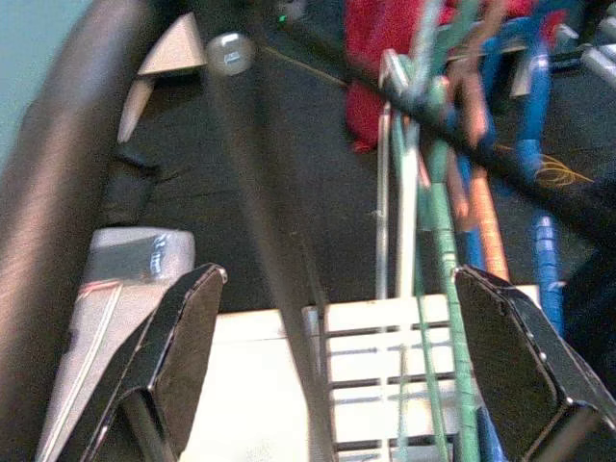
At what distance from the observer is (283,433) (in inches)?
31.22

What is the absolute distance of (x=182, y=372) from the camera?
80 millimetres

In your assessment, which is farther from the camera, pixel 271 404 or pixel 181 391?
pixel 271 404

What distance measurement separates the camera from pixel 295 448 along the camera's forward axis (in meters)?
0.777

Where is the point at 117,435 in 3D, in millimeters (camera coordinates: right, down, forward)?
(-32, 34, 64)

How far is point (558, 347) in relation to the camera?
0.244 ft

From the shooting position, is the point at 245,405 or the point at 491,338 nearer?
the point at 491,338

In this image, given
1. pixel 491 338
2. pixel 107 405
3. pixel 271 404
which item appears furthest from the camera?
pixel 271 404

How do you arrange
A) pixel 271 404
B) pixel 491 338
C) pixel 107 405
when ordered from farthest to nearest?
pixel 271 404 > pixel 491 338 > pixel 107 405

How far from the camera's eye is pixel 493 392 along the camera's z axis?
0.088 m

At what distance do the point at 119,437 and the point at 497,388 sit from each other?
0.076 metres

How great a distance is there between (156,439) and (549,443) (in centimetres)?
7.2

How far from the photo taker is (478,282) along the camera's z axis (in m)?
0.098

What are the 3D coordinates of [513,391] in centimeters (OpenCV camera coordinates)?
(4.1, 3.3, 8.0)

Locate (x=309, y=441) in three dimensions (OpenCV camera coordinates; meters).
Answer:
(-0.006, 0.426, 0.780)

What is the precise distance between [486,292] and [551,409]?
30mm

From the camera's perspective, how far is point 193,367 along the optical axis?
0.283ft

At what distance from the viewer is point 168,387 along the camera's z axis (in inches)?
2.85

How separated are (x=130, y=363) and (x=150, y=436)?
0.014m

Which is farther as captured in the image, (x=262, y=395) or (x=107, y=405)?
(x=262, y=395)

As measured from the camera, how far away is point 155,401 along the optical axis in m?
0.068

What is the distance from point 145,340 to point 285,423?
0.820 meters
